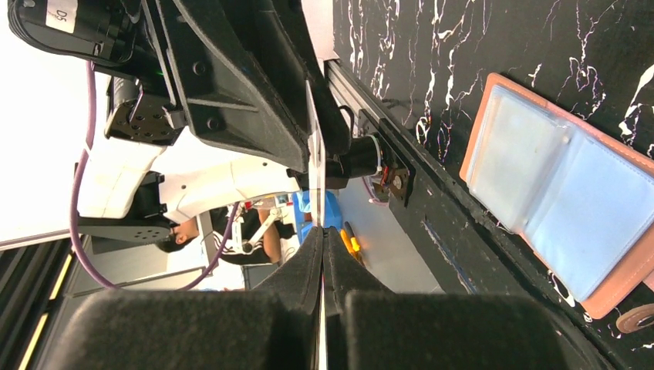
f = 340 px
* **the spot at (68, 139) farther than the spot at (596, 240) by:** 18 inches
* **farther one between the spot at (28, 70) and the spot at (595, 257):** the spot at (28, 70)
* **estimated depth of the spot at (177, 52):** 6 inches
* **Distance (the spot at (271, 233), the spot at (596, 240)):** 60 inches
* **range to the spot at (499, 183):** 10 inches
